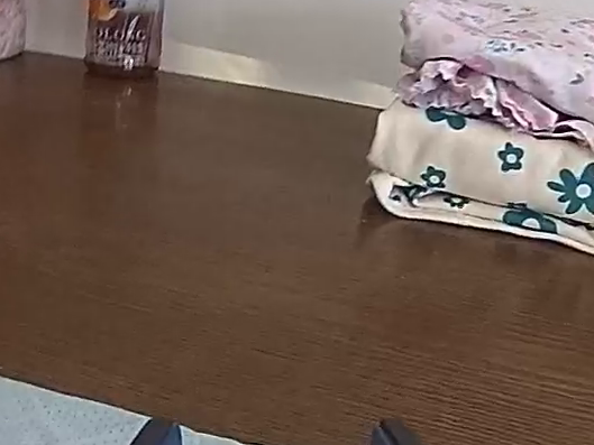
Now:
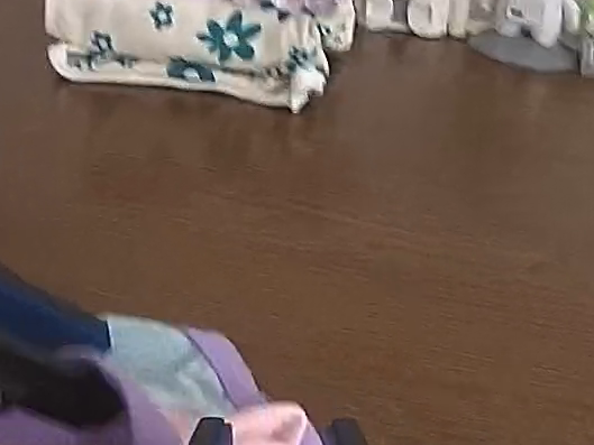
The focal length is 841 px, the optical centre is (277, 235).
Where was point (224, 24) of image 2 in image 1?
[578, 174]
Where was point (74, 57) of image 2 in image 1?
[398, 190]
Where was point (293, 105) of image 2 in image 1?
out of view
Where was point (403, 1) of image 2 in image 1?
out of view
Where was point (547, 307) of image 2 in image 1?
out of view
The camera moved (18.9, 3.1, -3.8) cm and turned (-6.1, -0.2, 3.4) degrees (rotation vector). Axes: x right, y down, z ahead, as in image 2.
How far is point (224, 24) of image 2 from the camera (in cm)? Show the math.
Same point in image 1: (578, 174)
Lens distortion: too large to triangulate
Depth ≈ 46.1 cm
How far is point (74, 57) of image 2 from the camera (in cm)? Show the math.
Same point in image 1: (398, 190)
Lens distortion: too large to triangulate
Depth ≈ 49.2 cm
